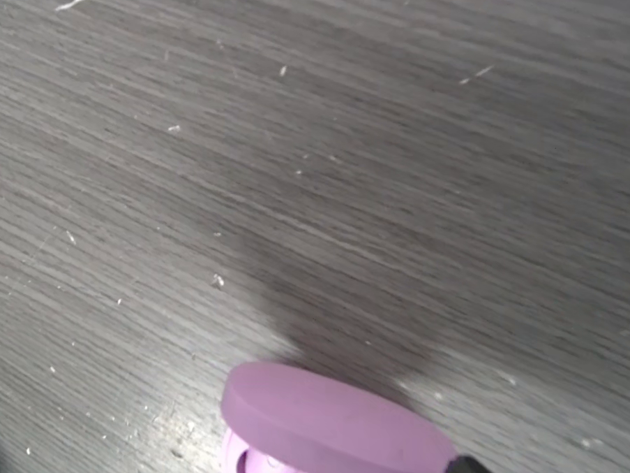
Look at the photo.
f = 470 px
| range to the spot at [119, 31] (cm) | 16.1 |
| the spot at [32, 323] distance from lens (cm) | 17.0 |
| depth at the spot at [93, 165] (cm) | 16.5 |
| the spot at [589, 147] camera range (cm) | 15.2 |
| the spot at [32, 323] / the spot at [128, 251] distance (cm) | 5.1 |
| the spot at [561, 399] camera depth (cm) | 15.6 |
